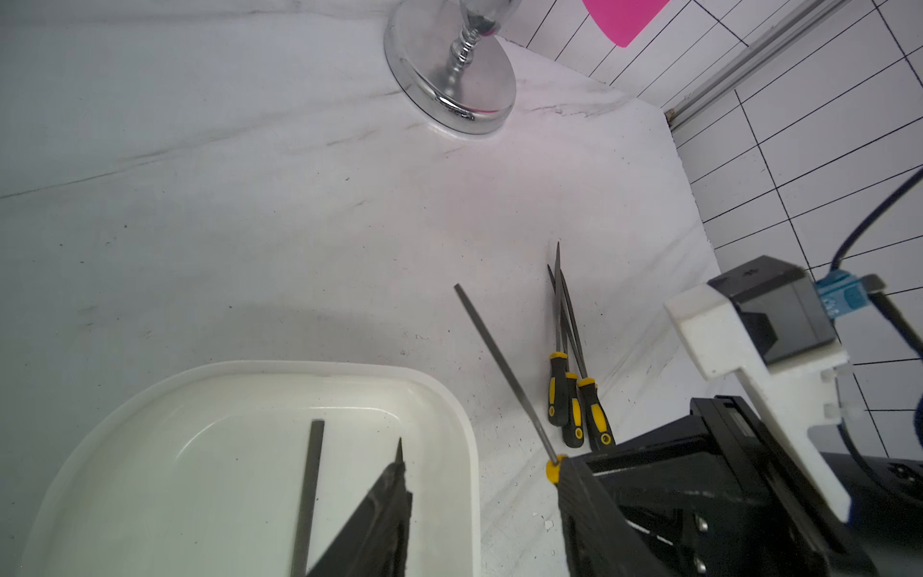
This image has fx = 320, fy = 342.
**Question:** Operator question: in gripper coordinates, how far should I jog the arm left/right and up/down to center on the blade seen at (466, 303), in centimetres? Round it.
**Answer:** 1 centimeter to the left, then 5 centimeters down

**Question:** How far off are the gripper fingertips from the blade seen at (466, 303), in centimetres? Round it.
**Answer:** About 20 centimeters

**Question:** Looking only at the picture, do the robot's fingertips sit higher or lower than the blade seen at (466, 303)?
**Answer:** Lower

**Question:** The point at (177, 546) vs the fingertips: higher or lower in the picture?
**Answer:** Lower

